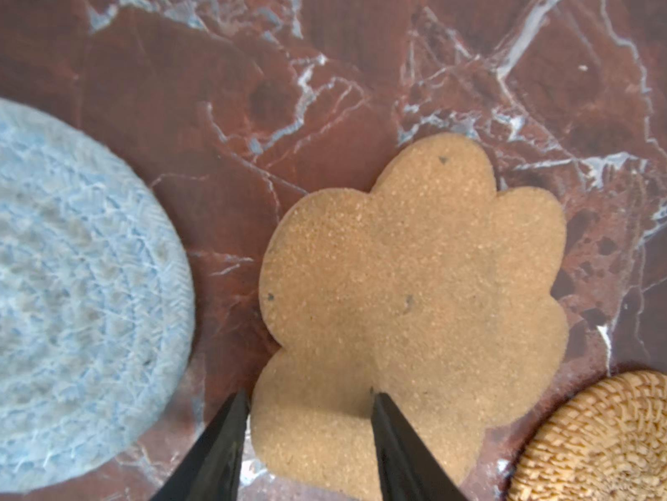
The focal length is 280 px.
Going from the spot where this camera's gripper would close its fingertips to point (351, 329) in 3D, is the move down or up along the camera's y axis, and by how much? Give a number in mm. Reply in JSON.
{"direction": "up", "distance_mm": 27}

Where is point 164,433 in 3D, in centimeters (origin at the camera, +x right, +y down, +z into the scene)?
(-5.7, 5.8, 9.0)

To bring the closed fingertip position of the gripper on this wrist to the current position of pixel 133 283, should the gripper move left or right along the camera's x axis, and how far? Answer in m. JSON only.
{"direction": "left", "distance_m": 0.047}

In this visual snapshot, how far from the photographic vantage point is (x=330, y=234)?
0.279 ft

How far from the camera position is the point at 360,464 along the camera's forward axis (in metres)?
0.10

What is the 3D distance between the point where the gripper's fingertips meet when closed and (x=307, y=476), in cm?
2.4

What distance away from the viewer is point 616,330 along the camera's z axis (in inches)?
5.07

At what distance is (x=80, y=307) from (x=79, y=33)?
0.221ft

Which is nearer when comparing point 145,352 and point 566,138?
point 145,352

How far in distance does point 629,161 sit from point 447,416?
0.366 feet

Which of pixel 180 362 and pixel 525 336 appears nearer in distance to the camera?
pixel 180 362

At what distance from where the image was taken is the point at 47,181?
2.57 inches

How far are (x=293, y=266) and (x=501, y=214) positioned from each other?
70 mm

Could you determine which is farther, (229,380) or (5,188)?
(229,380)

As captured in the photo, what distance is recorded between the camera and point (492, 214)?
97mm

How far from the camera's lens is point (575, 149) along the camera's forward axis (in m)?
0.11

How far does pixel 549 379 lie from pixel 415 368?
2.26 inches

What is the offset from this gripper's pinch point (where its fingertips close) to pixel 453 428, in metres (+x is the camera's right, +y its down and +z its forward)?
(0.053, 0.011, 0.016)

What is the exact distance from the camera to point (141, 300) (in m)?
0.07

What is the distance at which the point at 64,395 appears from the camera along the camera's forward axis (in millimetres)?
75

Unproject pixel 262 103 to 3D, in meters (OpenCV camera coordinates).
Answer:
(-0.021, -0.040, 0.080)

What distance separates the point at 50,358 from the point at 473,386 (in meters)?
0.14

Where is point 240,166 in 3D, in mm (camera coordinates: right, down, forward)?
(-28, -23, 82)

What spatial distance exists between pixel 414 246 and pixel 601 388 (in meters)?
0.11

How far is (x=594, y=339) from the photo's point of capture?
0.417 ft
